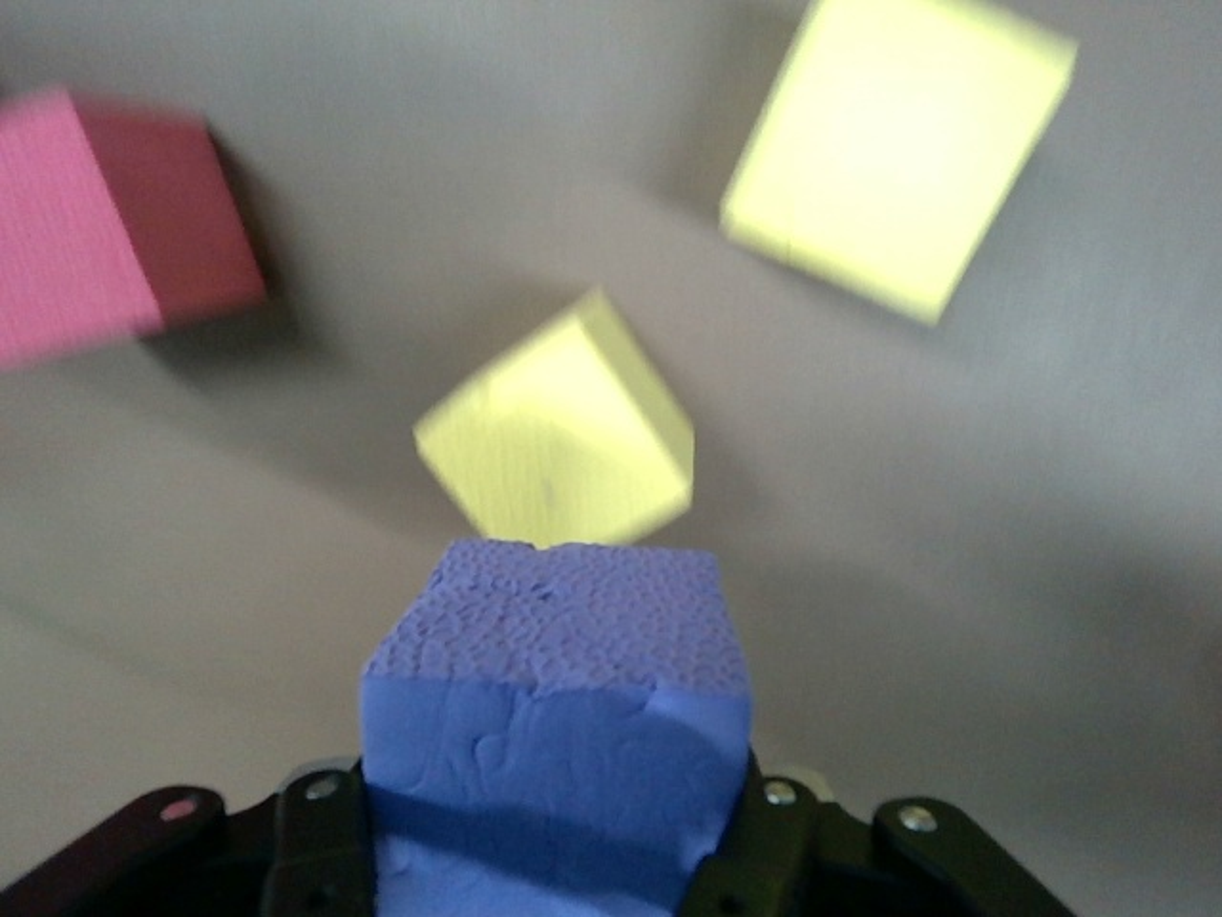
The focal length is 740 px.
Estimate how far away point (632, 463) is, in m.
0.207
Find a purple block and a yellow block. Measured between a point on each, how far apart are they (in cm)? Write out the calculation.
Purple block: pixel (558, 702), depth ≈ 10.4 cm
Yellow block: pixel (905, 115), depth ≈ 17.5 cm
Offset in the image plane ≈ 14.0 cm
Depth offset = 17.5 − 10.4 = 7.1 cm
Total distance = √(offset in the image plane² + depth offset²) = √(14.0² + 7.1²) = 15.7 cm
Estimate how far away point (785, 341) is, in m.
0.255
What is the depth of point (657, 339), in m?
0.258
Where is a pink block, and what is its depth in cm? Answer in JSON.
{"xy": [125, 243], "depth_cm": 20.3}
